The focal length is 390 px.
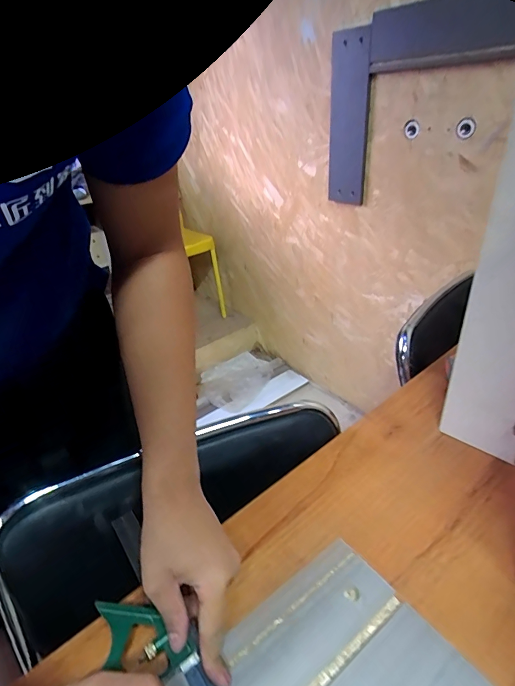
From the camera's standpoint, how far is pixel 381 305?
1.281 m

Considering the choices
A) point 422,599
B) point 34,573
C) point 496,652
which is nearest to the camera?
point 496,652

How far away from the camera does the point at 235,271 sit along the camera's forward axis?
1.820 metres

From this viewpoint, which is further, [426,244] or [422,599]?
[426,244]

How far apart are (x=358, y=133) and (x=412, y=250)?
0.352m

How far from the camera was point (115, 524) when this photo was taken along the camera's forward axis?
1.461 ft

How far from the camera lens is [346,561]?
0.399 metres

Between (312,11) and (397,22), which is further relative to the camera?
(312,11)

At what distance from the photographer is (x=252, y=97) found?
1333mm

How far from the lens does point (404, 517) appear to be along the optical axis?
44.8 centimetres

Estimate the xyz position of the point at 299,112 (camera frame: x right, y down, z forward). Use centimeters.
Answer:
(12.9, -70.7, 120.7)

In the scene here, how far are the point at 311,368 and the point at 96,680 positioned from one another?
4.853 ft

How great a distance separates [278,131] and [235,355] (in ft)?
3.229

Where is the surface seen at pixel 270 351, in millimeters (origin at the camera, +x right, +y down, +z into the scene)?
(62, 41, 1893)

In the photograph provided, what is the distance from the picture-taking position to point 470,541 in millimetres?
420

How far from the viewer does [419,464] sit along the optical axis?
1.684 feet

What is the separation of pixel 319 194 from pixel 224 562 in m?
1.170

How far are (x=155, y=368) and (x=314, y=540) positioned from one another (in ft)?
0.834

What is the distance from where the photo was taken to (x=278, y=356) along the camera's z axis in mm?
1873

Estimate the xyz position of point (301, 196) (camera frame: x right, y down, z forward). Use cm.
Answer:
(14.9, -49.8, 134.2)

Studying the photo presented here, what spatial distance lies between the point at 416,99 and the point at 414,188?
20.5cm

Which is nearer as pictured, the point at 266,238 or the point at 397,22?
the point at 397,22

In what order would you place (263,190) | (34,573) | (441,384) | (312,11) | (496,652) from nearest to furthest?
(496,652) < (34,573) < (441,384) < (312,11) < (263,190)
